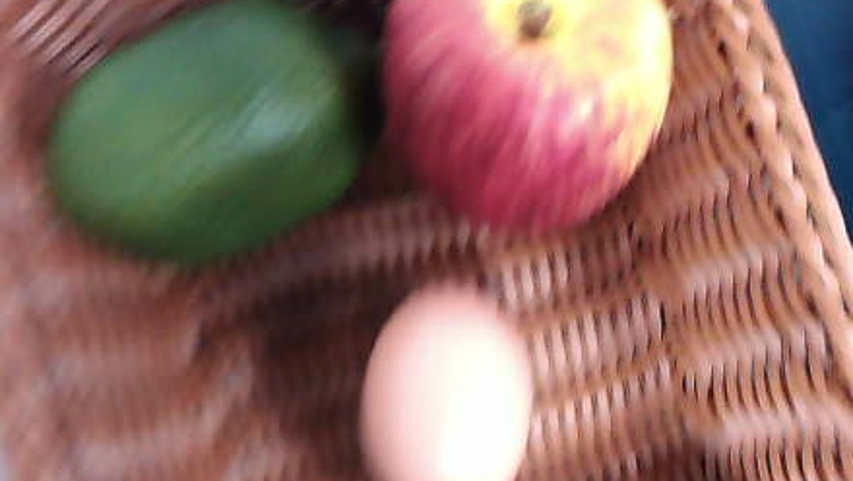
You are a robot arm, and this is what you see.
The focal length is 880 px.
What does the green fruit measure lengthwise in centimeters? Leave out the unit.
8.1

